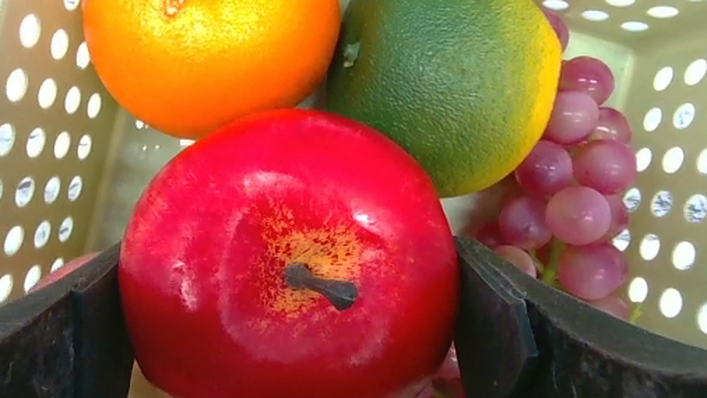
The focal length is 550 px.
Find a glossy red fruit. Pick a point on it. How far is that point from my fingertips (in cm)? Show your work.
Where the fingertips would meet: at (297, 248), depth ≈ 14.9 cm
Glossy red fruit: at (287, 203), depth ≈ 10.6 cm
Ahead = object depth − fingertip depth = 10.6 − 14.9 = -4.3 cm
Right of the fingertips ≈ 0.0 cm
Down from the fingertips ≈ -1.4 cm
Distance = √(ahead² + right² + down²) = √((-4.3)² + 0.0² + (-1.4)²) = 4.5 cm
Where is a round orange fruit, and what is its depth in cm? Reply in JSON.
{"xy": [210, 4], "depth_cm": 13.7}
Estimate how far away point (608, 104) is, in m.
0.210
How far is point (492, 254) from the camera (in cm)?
12.6
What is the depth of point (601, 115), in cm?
17.6
